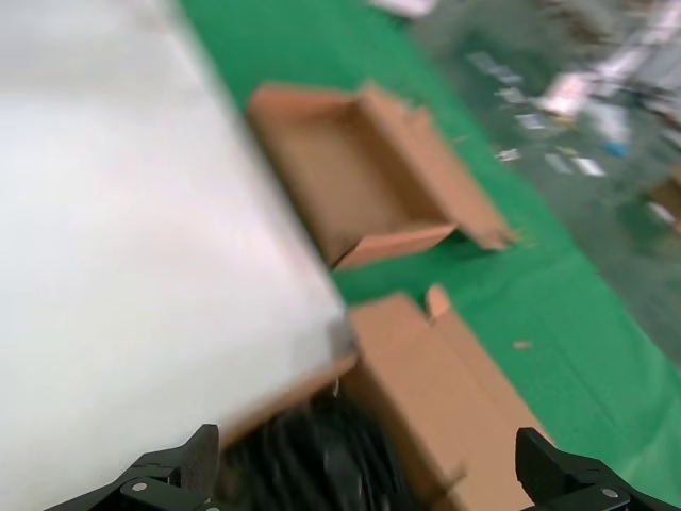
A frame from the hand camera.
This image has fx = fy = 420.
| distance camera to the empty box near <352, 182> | 0.6 meters |
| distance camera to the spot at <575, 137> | 3.6 meters |
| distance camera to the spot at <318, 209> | 0.4 meters |
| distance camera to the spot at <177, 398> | 0.3 meters |
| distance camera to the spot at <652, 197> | 3.6 meters |
